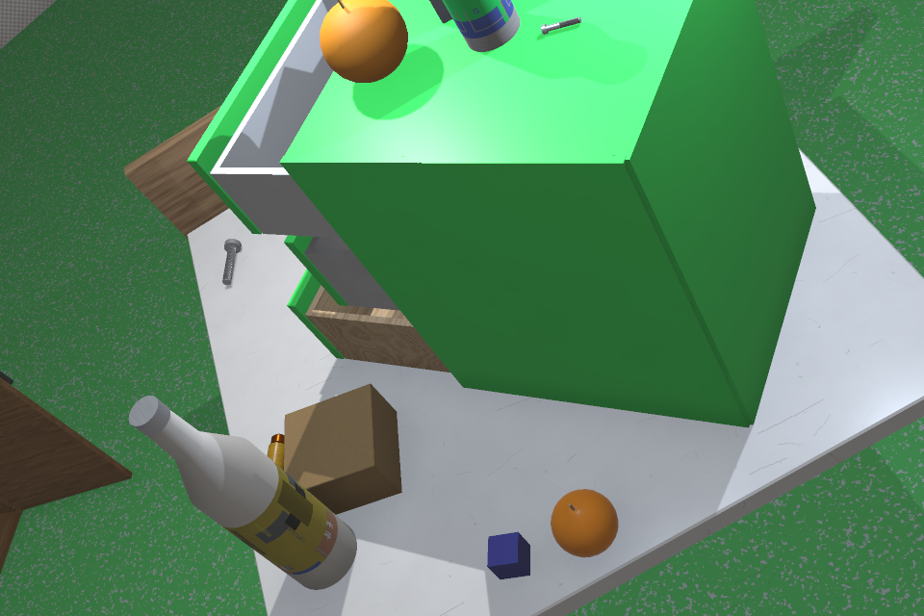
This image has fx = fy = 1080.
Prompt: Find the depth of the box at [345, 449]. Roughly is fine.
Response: 1.1 metres

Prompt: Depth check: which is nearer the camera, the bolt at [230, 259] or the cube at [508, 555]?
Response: the cube

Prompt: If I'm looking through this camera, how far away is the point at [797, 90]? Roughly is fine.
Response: 2.2 metres

